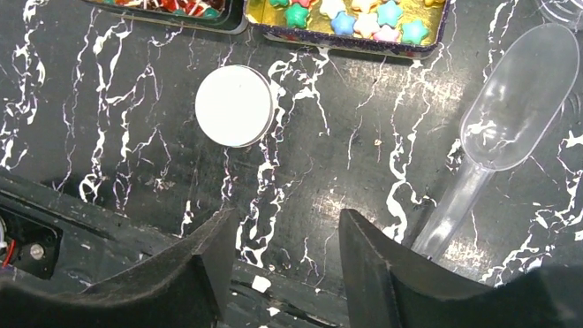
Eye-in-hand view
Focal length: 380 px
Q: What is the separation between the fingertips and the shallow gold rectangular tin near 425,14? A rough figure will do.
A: 28 cm
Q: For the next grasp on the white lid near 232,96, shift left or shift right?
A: left
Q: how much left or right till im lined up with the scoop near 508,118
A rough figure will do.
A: right 20 cm
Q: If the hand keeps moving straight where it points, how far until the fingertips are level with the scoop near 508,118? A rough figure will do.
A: 17 cm
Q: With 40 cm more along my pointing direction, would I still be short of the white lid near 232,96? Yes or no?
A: no
